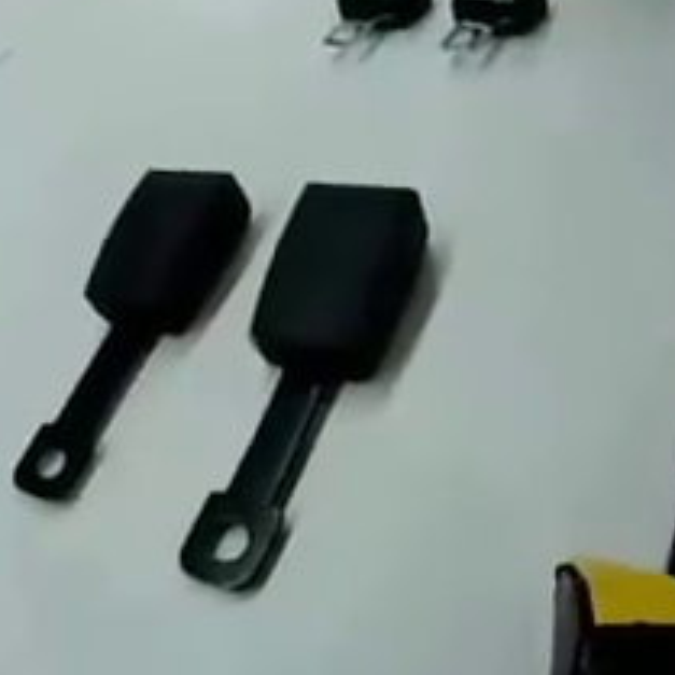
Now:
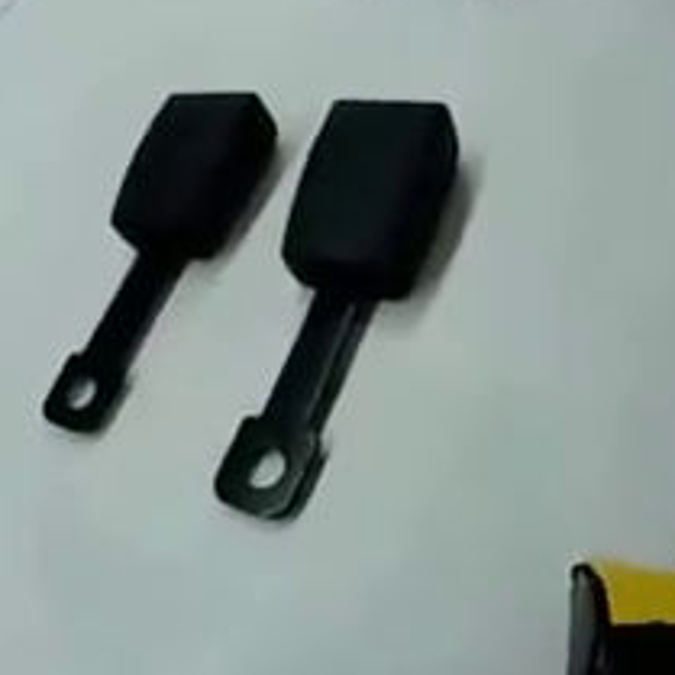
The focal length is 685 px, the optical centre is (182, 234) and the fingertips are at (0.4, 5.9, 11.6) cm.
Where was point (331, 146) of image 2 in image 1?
[302, 229]
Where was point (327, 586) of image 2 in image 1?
[290, 657]
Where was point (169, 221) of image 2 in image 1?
[142, 296]
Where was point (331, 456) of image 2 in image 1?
[294, 532]
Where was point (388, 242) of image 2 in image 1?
[355, 324]
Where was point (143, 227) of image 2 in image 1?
[116, 301]
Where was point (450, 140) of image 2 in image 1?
[419, 226]
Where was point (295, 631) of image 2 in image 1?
out of view
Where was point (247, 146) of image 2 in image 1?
[220, 225]
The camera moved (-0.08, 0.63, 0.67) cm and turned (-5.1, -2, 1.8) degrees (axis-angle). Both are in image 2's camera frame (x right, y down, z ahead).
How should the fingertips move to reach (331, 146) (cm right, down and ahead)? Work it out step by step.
In image 1: (302, 229)
Lens distortion: too large to triangulate
Depth ≈ 24.3 cm
Right of the camera = (x - centre x) · depth / focal length = (331 - 182) · 24.3 / 685 = 5.3 cm
Down from the camera = (y - centre y) · depth / focal length = (146 - 234) · 24.3 / 685 = -3.1 cm
From the fingertips = (right, down, depth) - fingertips = (5.3, -3.1, 24.3) - (0.4, 5.9, 11.6) = (4.9, -9.0, 12.7) cm
Would closing now pinch that exact spot? no
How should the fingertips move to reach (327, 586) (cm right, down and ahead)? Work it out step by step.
In image 1: (290, 657)
Lens distortion: too large to triangulate
Depth ≈ 17.2 cm
Right of the camera ≈ 4.1 cm
Down from the camera ≈ 9.9 cm
From the fingertips = (right, down, depth) - fingertips = (4.1, 9.9, 17.2) - (0.4, 5.9, 11.6) = (3.7, 4.0, 5.6) cm
Would closing now pinch that exact spot? no
